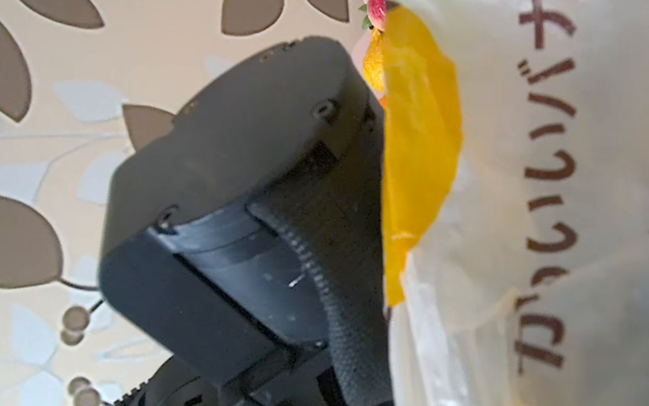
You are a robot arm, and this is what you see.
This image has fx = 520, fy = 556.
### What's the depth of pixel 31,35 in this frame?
roughly 77.2 cm

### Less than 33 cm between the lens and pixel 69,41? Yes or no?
no

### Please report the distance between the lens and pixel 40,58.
roughly 77.1 cm

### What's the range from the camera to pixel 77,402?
roughly 72.2 cm

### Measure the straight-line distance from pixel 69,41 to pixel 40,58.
roughly 3.9 cm

